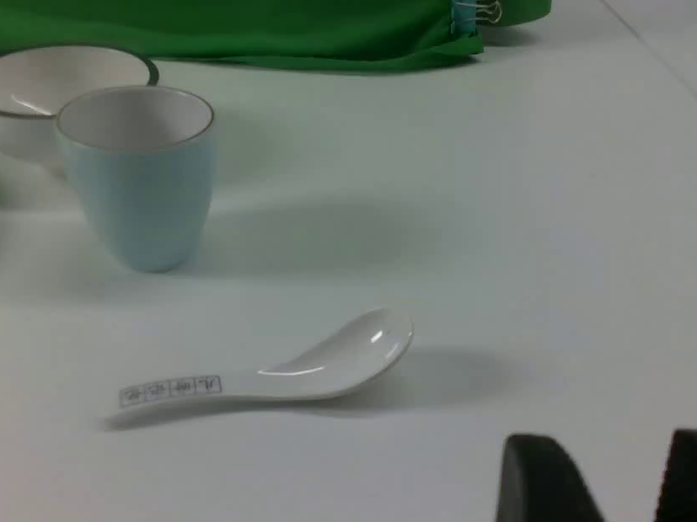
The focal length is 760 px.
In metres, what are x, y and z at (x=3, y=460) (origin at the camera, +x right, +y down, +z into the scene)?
(-0.131, 0.076, 0.286)

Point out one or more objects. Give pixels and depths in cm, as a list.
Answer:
- cup (138, 175): 33.9 cm

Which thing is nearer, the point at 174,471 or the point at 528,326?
the point at 174,471

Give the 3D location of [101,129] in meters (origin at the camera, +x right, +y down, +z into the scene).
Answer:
(-0.122, -0.065, 0.380)

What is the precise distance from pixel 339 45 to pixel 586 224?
274 mm

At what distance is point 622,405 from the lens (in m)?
0.326

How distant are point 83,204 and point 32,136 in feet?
0.233

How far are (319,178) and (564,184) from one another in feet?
0.500

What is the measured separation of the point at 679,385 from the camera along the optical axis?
0.337 m

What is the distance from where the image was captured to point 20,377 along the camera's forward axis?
12.71 inches

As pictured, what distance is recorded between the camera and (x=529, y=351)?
0.351m

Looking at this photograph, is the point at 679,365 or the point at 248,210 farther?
the point at 248,210

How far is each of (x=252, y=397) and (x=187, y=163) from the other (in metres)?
0.111

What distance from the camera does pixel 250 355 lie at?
34.1 cm

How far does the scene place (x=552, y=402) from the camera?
32.5 cm

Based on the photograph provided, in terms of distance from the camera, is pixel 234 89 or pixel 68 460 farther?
pixel 234 89

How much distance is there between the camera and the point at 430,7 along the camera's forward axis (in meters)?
0.616

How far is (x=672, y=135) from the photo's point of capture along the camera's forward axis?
0.544 m
